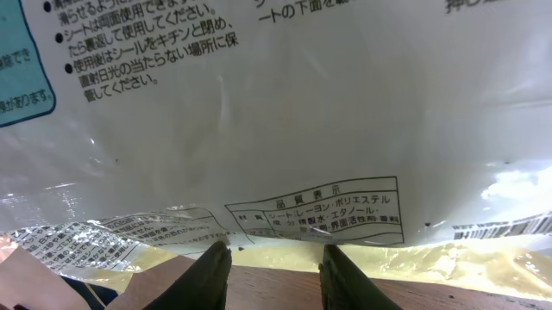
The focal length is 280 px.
to reach the barcode @ (x=536, y=225) do the jaws go right?
Yes

